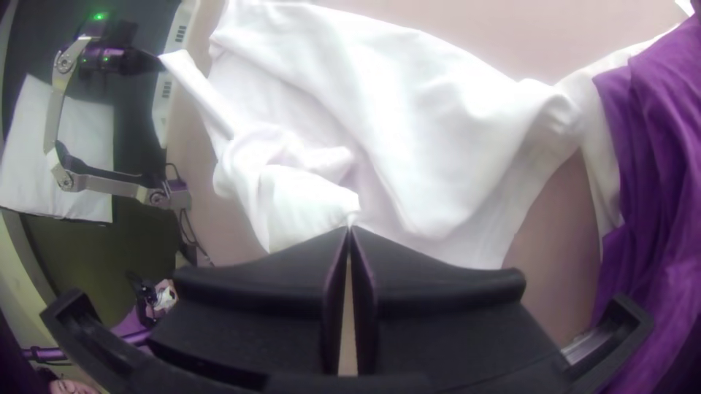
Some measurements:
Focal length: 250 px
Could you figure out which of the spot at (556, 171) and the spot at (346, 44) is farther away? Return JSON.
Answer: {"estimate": "spot at (346, 44)"}
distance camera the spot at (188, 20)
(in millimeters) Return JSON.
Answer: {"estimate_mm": 789}
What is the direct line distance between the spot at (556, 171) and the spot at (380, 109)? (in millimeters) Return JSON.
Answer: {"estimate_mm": 160}
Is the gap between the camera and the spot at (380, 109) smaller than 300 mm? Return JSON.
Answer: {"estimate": true}
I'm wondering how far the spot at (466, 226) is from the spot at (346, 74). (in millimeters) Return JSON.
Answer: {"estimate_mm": 169}
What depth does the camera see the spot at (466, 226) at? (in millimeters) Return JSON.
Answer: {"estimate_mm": 185}
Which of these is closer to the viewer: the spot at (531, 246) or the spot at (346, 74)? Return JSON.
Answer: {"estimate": "spot at (531, 246)"}
